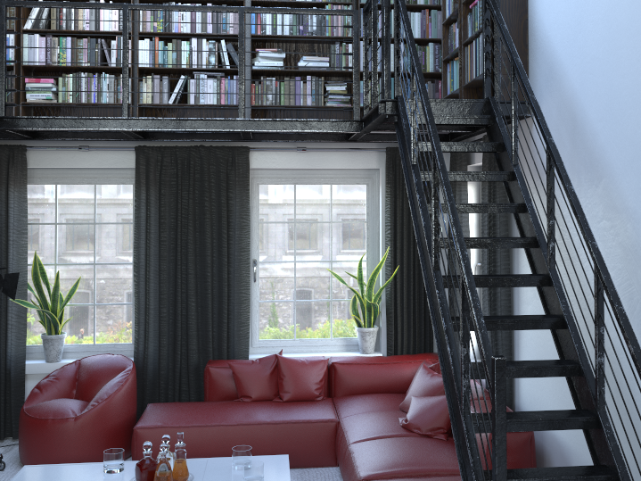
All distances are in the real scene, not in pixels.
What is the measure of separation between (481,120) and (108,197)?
3.55m

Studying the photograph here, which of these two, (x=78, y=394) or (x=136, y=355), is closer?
(x=78, y=394)

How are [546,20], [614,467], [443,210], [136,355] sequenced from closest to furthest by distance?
1. [614,467]
2. [443,210]
3. [546,20]
4. [136,355]

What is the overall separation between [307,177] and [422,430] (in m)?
2.58

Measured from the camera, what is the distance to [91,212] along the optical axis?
6.83 metres

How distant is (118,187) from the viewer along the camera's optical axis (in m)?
6.83

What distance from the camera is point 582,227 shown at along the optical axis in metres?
3.31

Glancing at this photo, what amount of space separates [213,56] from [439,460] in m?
3.63

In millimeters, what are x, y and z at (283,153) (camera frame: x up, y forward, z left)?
(750, 6767, 313)

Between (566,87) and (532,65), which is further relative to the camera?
(532,65)

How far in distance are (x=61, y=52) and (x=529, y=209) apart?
13.6 feet

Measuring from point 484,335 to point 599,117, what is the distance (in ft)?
5.05

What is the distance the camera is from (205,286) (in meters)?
6.65

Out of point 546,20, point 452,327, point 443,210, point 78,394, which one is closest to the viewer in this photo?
point 452,327

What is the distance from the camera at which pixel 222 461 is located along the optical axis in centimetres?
521

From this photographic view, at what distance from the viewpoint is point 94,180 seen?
6791 millimetres

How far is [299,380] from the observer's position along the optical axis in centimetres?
622

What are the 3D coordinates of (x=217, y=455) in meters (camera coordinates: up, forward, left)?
(-1.51, 5.74, 0.72)

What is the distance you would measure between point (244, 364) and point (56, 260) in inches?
74.2

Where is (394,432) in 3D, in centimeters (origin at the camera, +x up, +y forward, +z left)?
(-126, 528, -49)

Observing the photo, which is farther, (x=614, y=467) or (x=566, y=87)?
(x=566, y=87)

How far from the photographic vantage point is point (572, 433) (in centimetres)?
427

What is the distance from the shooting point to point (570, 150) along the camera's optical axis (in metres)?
4.20
